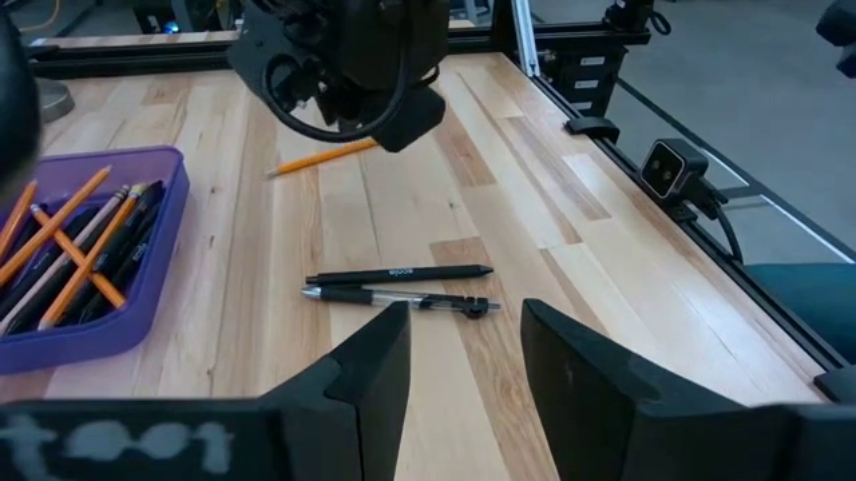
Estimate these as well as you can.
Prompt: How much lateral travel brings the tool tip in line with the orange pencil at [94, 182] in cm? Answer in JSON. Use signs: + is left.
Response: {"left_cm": 30.9}

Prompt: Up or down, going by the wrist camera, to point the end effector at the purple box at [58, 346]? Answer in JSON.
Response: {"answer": "down"}

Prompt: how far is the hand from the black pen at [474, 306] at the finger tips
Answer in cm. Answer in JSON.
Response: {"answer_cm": 20.6}

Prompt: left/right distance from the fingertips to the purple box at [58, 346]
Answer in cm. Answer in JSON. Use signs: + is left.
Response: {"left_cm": 23.8}

